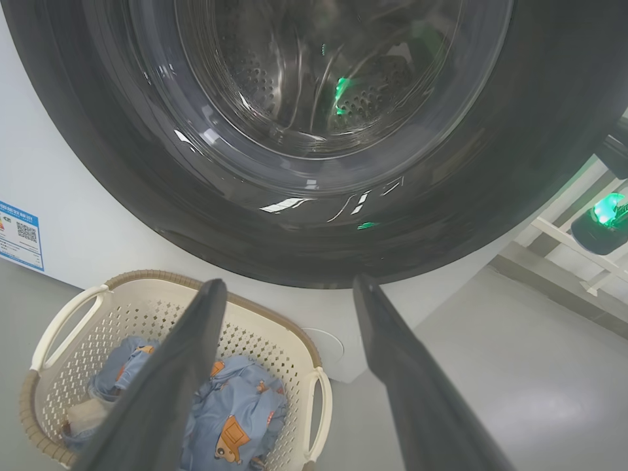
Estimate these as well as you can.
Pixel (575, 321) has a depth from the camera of 137.6cm.
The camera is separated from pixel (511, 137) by 26.8cm.
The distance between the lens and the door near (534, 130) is 26.0cm.
